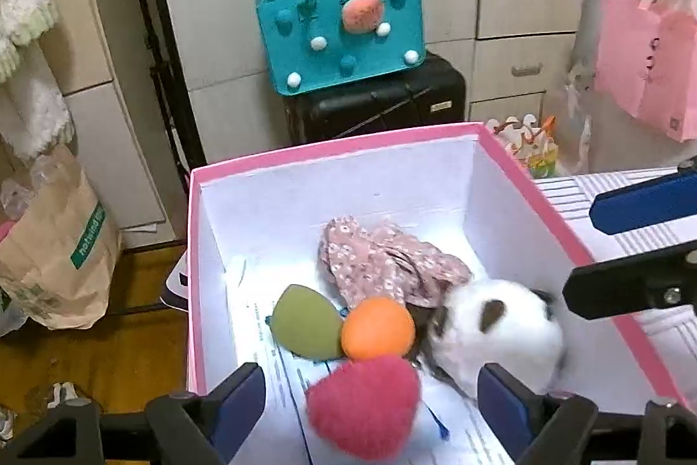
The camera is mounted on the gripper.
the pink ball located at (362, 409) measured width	5.8 cm
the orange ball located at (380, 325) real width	4.1 cm
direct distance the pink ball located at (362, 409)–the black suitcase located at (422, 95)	74.3 cm
